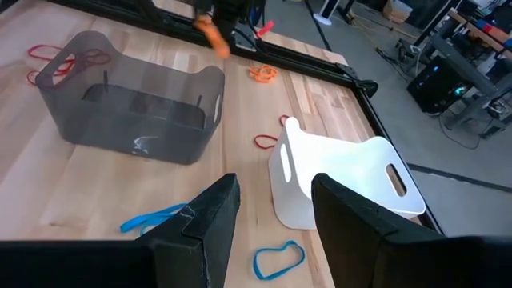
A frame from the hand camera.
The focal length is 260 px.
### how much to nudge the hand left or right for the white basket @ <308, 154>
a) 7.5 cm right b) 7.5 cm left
a

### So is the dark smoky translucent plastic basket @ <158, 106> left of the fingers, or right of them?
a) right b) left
b

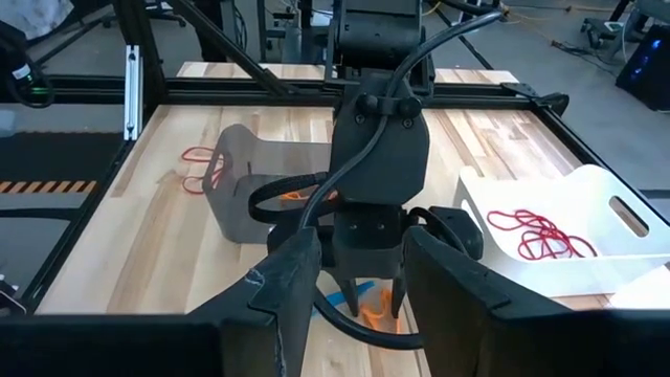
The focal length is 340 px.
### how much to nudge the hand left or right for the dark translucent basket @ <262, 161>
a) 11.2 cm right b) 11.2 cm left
b

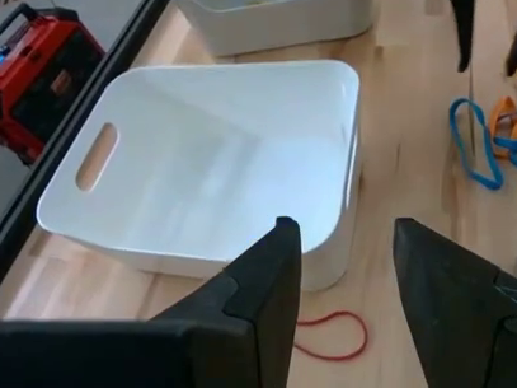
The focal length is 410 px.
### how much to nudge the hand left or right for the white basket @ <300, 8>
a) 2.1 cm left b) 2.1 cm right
a

